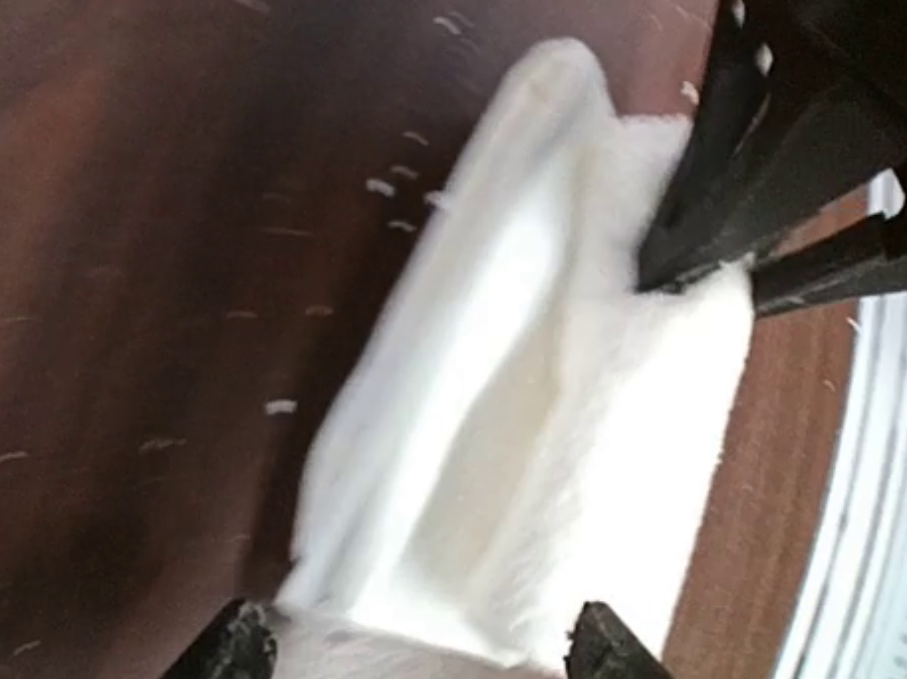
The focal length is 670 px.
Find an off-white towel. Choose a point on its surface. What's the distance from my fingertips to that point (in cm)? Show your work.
Where the fingertips would meet: pixel (417, 638), depth ≈ 9.3 cm
Off-white towel: pixel (515, 455), depth ≈ 13.3 cm
Ahead = object depth - fingertip depth = 13.3 - 9.3 = 4.0 cm
Right of the fingertips ≈ 2.0 cm
Down from the fingertips ≈ -2.0 cm
Distance = √(ahead² + right² + down²) = √(4.0² + 2.0² + (-2.0)²) = 4.9 cm
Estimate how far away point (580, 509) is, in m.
0.12
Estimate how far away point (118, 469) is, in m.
0.12
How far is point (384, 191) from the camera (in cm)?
15.6
